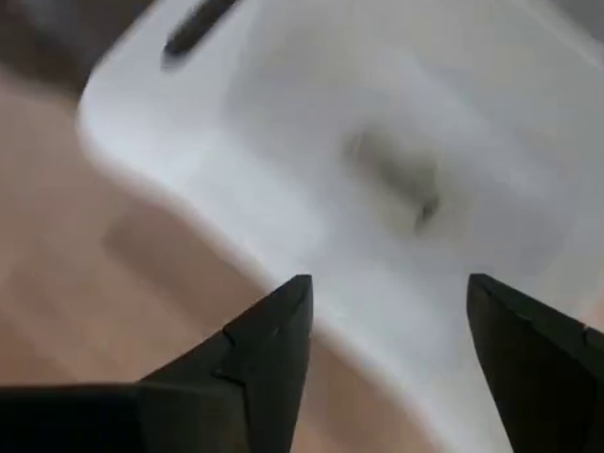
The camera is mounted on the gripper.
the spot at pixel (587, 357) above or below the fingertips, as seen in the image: below
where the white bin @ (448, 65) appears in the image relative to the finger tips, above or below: above
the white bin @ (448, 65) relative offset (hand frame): right 3.5 centimetres; up 5.3 centimetres; forward 13.3 centimetres
